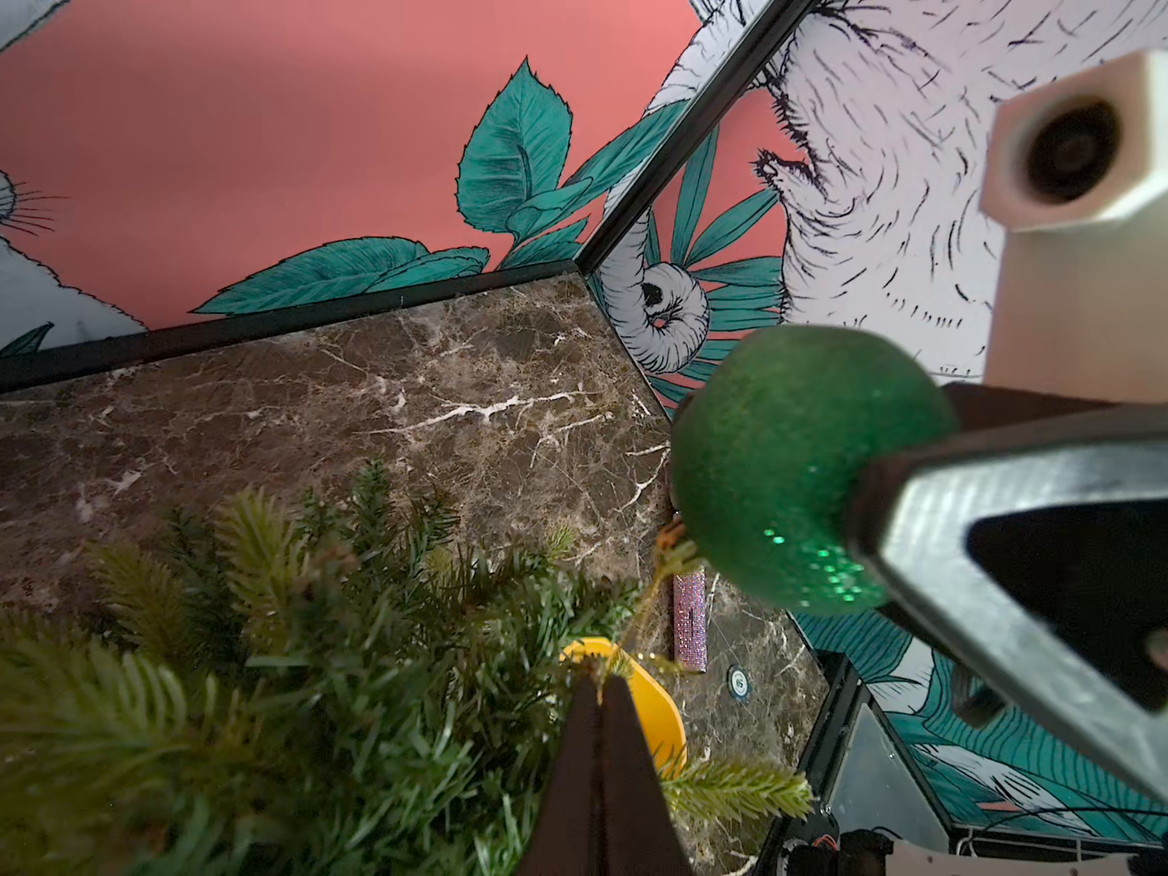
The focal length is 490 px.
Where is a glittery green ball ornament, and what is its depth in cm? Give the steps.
Pixel: (785, 469)
Endpoints: (747, 593), (855, 330)
Apparent span = √((855 − 747)² + (593 − 330)²) = 284 px
Physical span ≈ 4.9 cm
Depth = focal length × physical span / apparent span = 490 × 4.9 / 284 = 8.5 cm
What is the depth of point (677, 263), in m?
0.75
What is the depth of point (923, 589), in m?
0.07
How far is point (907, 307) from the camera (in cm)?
57.1
